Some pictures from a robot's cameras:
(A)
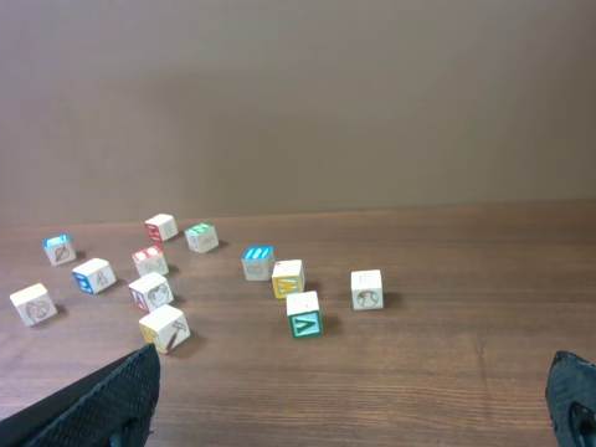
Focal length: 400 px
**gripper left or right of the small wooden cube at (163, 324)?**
Right.

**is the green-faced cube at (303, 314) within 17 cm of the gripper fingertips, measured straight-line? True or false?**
False.

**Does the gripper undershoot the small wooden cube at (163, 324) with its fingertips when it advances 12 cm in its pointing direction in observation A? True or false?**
True.

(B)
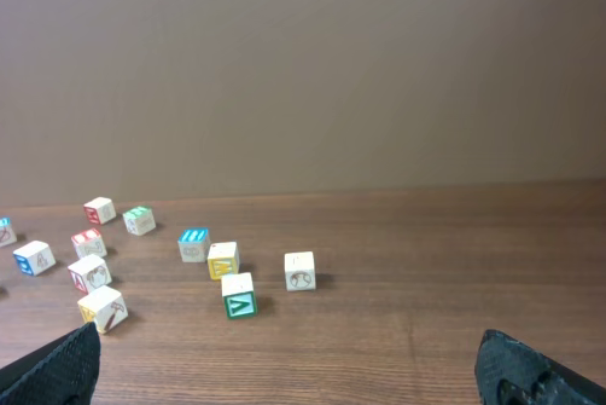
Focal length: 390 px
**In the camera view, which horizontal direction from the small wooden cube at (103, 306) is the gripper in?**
Right.

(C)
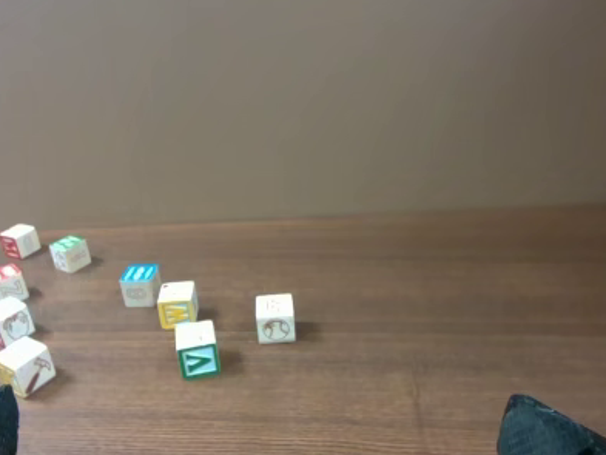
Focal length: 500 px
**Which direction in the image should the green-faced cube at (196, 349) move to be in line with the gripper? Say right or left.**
Right.

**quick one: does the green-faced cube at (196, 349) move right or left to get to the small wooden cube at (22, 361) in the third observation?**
Left.

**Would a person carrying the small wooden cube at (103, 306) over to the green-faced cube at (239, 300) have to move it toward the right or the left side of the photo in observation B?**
Right.

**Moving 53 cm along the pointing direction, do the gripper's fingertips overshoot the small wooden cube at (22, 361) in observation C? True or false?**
True.

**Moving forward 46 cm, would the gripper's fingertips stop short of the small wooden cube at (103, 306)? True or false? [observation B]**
False.

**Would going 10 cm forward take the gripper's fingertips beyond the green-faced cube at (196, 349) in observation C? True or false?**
False.

